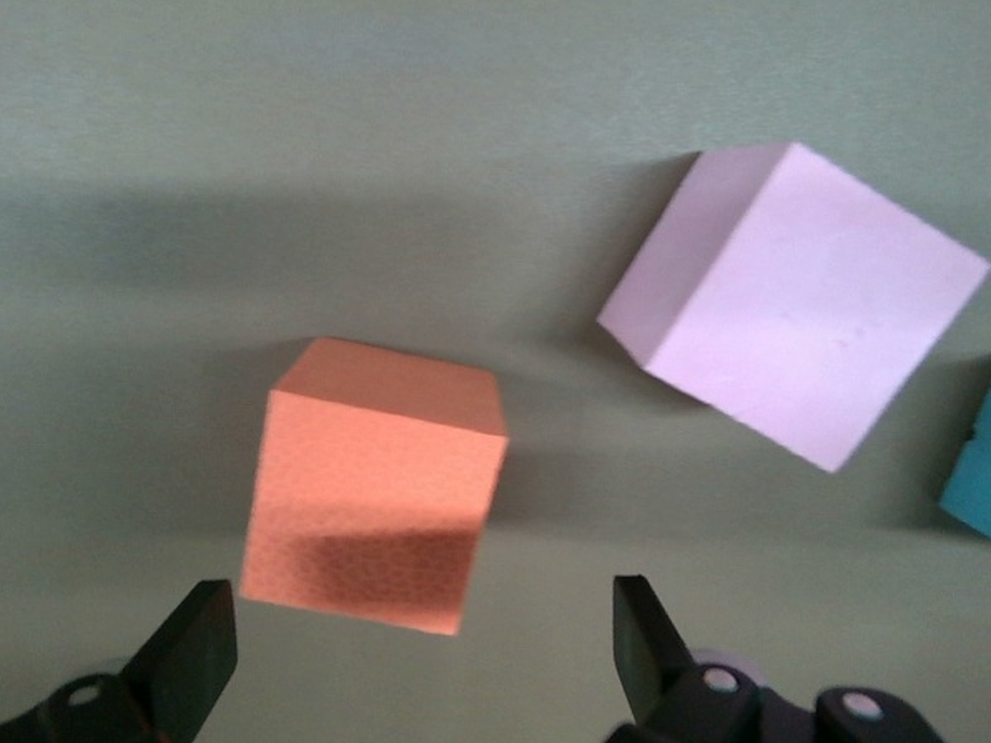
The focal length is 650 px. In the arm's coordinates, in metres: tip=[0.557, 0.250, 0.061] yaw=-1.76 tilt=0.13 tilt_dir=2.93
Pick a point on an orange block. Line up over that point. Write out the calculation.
Orange block: at (378, 486)
Going straight down, the gripper lands at: (425, 585)
Offset right in the image ≈ -0.010 m
Offset up in the image ≈ 0.028 m
Image right, in the arm's axes = (cos(yaw), sin(yaw)) = (cos(-1.76), sin(-1.76)) = (-0.188, -0.982)
Image up, in the arm's axes = (-sin(yaw), cos(yaw)) = (0.982, -0.188)
Move = offset right × image right + offset up × image up = -0.010 × (-0.188, -0.982) + 0.028 × (0.982, -0.188) = (0.029, 0.005) m
Goal = tip + move = (0.557, 0.250) + (0.029, 0.005) = (0.586, 0.255) m
Distance to move = √(0.029² + 0.005²) = 0.029 m
Lined up before the move (within 0.02 m)? 0.029 ≥ 0.02, so no
